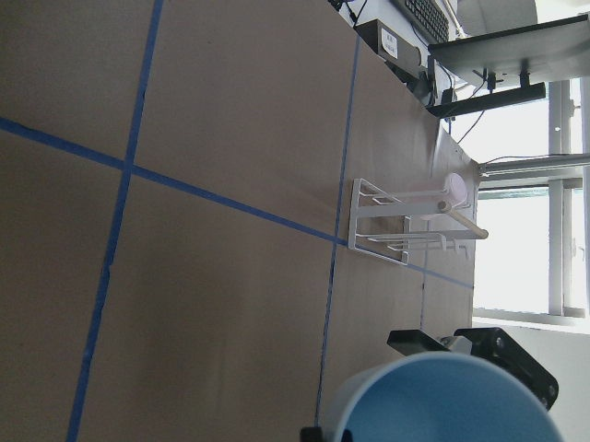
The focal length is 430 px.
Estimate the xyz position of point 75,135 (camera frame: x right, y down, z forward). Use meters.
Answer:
(-0.205, -0.082, 0.399)

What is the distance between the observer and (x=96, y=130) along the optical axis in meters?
0.415

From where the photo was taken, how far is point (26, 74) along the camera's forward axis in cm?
36.8

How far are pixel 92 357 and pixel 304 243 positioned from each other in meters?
0.349

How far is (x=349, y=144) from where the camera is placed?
783 millimetres

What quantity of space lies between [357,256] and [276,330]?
24.8 centimetres

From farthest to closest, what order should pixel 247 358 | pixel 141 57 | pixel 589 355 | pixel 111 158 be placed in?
1. pixel 589 355
2. pixel 247 358
3. pixel 141 57
4. pixel 111 158

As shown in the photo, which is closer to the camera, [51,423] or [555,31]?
[51,423]

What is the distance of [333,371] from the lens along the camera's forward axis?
2.373ft

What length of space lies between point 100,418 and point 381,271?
0.589 m

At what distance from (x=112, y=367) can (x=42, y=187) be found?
0.185 m

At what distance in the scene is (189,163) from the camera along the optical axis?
500 millimetres

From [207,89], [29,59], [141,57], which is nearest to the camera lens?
[29,59]

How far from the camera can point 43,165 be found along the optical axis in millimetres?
377

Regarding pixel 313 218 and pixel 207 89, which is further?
pixel 313 218

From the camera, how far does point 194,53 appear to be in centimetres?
51.0

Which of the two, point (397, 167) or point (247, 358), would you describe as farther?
point (397, 167)

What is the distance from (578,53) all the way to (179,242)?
1012 millimetres

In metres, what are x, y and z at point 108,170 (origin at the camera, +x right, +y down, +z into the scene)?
(-0.185, -0.052, 0.424)

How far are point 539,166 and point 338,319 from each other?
92.0 cm

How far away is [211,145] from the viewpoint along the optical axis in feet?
1.730

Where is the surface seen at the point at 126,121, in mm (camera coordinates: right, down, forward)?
(-173, -105, 440)

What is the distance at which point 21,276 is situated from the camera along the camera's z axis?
1.187 ft
